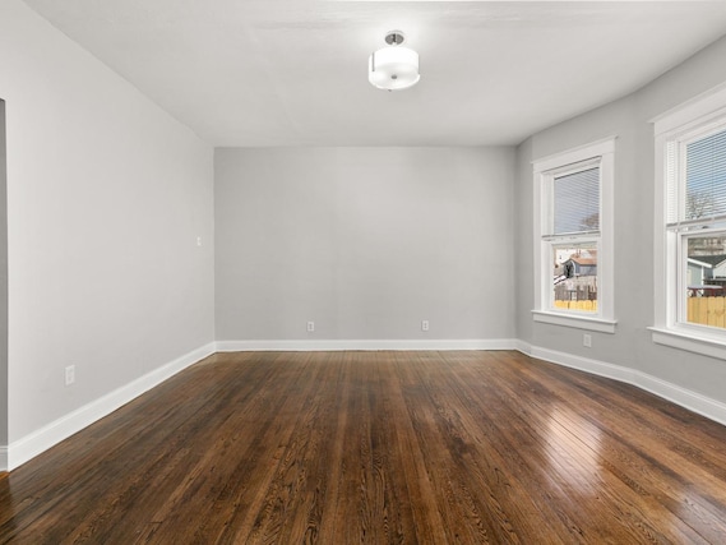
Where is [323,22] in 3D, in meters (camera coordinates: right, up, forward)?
(-0.26, 1.63, 2.36)

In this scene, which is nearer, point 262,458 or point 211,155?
point 262,458

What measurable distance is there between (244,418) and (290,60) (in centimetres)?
276

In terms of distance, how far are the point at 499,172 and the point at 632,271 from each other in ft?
6.83

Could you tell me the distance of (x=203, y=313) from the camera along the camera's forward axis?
461 centimetres

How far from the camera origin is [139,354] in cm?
332

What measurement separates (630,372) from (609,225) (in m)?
1.45

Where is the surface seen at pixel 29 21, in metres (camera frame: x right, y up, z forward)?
(-2.02, 1.53, 2.23)

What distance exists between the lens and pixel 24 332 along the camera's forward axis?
2199mm

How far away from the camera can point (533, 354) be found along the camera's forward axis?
4.44m

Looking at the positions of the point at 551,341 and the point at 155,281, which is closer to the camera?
the point at 155,281

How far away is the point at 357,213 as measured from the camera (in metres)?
4.90

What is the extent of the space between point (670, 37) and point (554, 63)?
28.9 inches

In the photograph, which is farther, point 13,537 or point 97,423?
point 97,423

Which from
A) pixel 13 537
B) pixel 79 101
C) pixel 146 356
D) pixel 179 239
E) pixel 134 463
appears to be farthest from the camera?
pixel 179 239

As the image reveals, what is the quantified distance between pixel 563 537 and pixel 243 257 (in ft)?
14.5

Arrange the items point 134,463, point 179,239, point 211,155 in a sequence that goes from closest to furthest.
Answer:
point 134,463, point 179,239, point 211,155

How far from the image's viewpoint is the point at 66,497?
1821mm

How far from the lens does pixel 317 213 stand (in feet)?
16.1

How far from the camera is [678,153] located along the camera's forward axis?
3.03 m

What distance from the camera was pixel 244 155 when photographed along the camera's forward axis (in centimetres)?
488

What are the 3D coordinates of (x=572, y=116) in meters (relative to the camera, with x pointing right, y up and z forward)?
(2.28, 1.70, 3.92)

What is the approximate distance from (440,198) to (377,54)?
8.71ft
